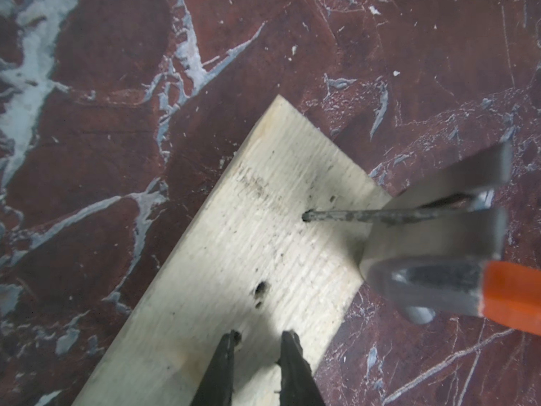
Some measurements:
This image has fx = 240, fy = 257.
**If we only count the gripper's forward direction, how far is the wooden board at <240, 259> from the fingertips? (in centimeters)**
roughly 1.6 centimeters

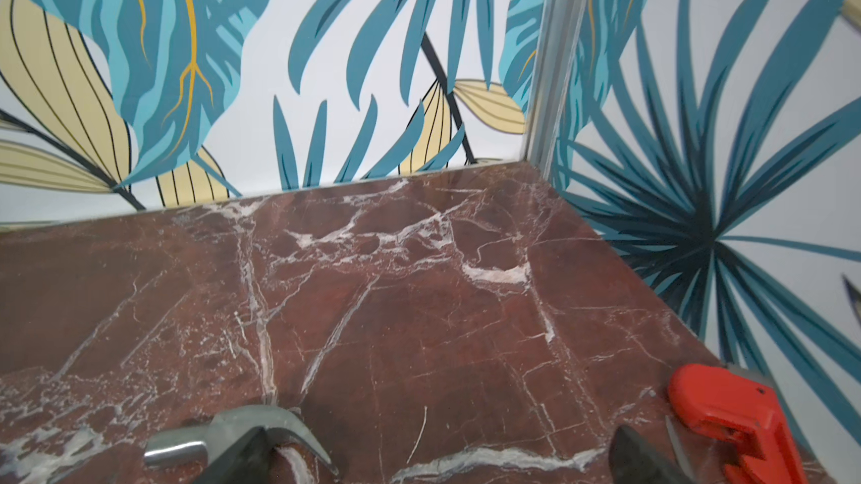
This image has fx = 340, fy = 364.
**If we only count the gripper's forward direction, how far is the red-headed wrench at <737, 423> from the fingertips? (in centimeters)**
roughly 7.6 centimeters

